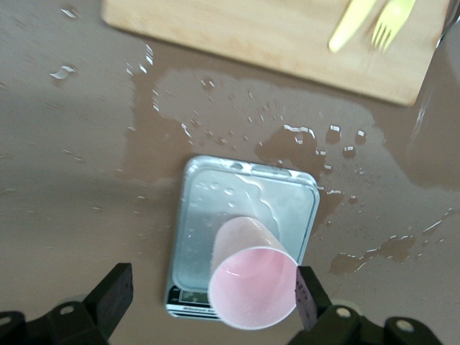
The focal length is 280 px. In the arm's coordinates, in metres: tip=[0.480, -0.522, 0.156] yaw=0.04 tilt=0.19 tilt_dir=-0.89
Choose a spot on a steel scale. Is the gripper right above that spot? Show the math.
Steel scale: pixel (209, 208)
Spot straight below the gripper: (208, 207)
Gap right in the image ≈ 0.001 m
Gap up in the image ≈ -0.002 m
Image right, in the arm's axes = (cos(yaw), sin(yaw)) = (cos(0.04), sin(0.04)) = (0.999, 0.040)
Image up, in the arm's axes = (-sin(yaw), cos(yaw)) = (-0.040, 0.999)
Move = gap right * image right + gap up * image up = 0.001 * (0.999, 0.040) + (-0.002) * (-0.040, 0.999) = (0.001, -0.002) m
Target = tip + move = (0.480, -0.522) + (0.001, -0.002) = (0.481, -0.524) m
Distance to move = sqrt(0.001^2 + (-0.002)^2) = 0.002 m
Lined up (within 0.02 m)? 0.002 < 0.02, so yes
